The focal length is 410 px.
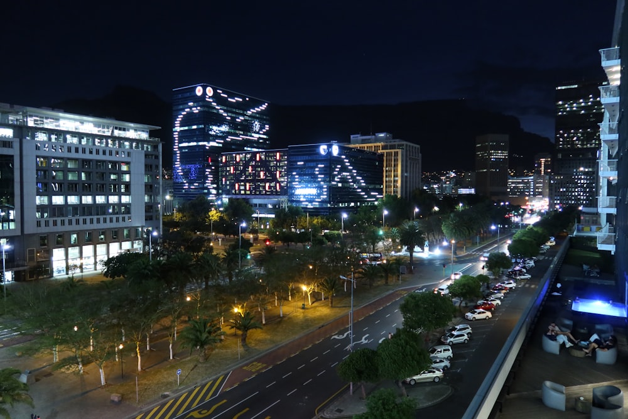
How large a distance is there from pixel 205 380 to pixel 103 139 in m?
62.9

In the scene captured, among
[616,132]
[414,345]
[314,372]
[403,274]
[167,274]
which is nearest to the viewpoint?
[414,345]

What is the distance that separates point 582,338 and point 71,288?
41.7 metres

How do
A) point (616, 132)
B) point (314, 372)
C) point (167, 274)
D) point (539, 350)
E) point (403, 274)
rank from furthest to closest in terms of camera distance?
point (403, 274)
point (167, 274)
point (616, 132)
point (314, 372)
point (539, 350)

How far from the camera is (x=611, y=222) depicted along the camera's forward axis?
58188 millimetres

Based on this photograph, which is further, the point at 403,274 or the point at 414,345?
the point at 403,274

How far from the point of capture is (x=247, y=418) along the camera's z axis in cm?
2442

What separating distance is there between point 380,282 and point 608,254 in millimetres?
40352

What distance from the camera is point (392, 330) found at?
130ft

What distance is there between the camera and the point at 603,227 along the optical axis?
123ft

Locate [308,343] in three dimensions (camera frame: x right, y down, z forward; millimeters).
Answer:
(-537, 12096, 36719)

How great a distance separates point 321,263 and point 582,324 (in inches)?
1190

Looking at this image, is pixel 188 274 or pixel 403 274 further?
pixel 403 274

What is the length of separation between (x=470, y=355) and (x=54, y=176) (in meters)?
69.3

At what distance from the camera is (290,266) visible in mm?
45969

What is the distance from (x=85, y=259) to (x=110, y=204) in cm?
1130

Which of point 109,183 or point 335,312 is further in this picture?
point 109,183

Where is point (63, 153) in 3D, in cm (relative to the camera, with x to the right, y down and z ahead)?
(-4298, -960, 7006)

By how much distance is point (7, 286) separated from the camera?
55.8 metres

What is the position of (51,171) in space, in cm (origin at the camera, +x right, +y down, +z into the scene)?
(-4417, -633, 6856)

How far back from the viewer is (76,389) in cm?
2822

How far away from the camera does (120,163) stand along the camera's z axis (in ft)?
260

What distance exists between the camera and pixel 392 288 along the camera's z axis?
58.5 m
